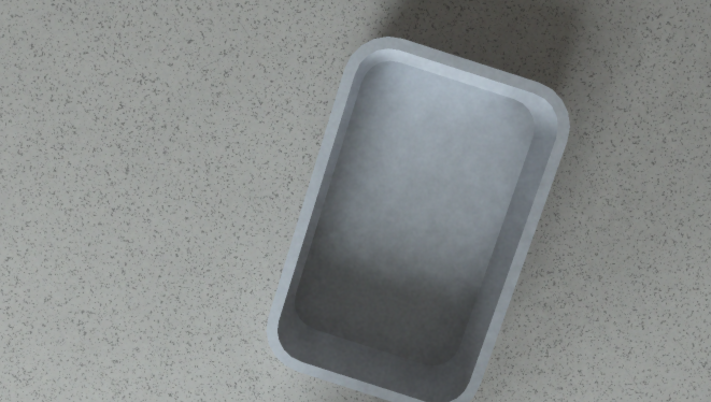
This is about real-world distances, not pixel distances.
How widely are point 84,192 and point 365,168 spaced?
19.0cm

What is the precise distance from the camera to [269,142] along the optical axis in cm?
35.7

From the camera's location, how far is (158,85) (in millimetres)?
358

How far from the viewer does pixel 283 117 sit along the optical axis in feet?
1.163

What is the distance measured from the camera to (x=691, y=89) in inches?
13.04

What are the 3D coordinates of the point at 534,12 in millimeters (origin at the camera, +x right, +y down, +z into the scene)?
(113, -120, 333)

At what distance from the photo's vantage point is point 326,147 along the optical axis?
0.300 meters

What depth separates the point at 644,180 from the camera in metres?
0.341

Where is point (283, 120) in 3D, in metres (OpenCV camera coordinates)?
(-0.047, -0.053, 0.355)

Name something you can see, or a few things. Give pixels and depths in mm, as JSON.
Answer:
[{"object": "bin", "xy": [415, 224], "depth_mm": 354}]

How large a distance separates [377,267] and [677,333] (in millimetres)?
205

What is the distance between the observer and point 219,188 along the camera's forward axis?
36.4 cm

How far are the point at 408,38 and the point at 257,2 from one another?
0.099 metres

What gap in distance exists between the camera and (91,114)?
1.196ft

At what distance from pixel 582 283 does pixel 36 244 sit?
370 mm
